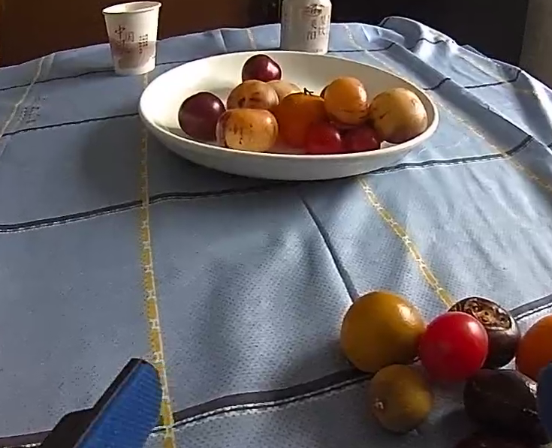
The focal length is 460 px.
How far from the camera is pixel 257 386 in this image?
19.8 centimetres

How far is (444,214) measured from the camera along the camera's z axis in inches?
12.16

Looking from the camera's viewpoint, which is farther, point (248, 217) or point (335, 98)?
point (335, 98)

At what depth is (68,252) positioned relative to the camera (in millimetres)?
269

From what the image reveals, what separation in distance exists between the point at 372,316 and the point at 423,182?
0.18 metres

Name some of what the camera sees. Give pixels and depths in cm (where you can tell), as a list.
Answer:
- can [306, 19]: 55.9 cm
- paper cup [133, 36]: 50.8 cm
- white bowl [205, 142]

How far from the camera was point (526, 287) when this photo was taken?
25.1cm

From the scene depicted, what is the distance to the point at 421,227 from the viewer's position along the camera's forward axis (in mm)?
296

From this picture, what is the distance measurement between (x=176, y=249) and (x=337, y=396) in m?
0.13

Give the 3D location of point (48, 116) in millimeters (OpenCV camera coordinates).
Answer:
(-243, -112, 438)

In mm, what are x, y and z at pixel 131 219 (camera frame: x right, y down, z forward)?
(-96, -3, 296)

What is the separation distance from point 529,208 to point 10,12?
4.555ft

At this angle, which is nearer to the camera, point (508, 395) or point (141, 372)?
point (141, 372)

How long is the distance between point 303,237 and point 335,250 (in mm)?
22

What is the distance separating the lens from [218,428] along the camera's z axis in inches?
7.06

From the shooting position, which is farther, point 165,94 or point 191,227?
point 165,94

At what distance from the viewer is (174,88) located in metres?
0.42

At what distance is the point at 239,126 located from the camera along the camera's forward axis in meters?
0.32
